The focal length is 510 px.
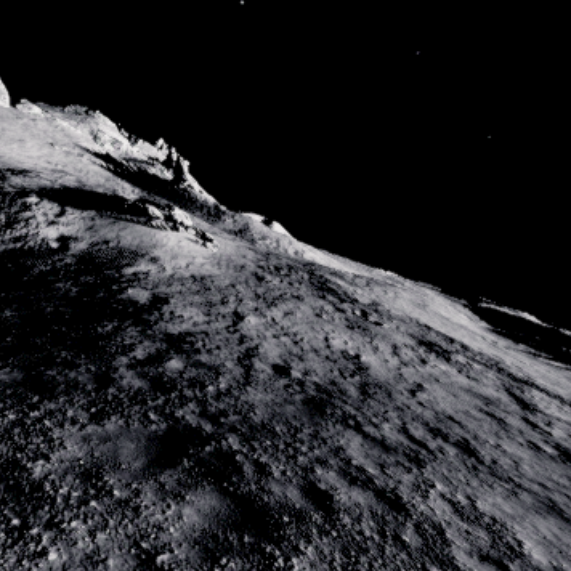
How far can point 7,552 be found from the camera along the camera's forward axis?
3.74 metres

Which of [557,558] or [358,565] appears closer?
[358,565]

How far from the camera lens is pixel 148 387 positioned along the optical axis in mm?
8665

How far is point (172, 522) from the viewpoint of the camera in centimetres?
489

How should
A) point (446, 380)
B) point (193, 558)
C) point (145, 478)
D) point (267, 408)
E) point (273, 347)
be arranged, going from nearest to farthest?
point (193, 558) → point (145, 478) → point (267, 408) → point (273, 347) → point (446, 380)

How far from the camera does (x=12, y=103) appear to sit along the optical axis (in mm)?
66928

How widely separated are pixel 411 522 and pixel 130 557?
3613 millimetres

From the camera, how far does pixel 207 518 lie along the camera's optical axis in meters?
5.15

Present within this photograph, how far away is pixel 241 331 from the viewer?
15886mm

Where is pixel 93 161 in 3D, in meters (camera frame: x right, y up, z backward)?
(-24.94, 16.05, -63.40)

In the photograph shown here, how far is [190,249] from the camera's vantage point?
27802 millimetres

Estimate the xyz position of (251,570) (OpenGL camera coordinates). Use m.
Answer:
(-0.33, -2.51, -4.54)

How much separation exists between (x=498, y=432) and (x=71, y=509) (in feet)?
34.8

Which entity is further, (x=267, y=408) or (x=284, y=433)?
(x=267, y=408)

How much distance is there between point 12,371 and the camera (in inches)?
306

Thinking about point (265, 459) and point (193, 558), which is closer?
point (193, 558)

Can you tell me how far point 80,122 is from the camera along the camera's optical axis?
7591cm

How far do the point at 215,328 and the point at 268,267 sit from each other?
55.4 ft

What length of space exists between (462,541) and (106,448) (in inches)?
171

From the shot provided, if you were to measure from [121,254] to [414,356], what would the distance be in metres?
13.3

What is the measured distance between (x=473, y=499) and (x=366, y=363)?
338 inches

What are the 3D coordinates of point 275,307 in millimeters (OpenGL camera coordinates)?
(-557, -909, -21454)

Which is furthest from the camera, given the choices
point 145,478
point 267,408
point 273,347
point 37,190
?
point 37,190
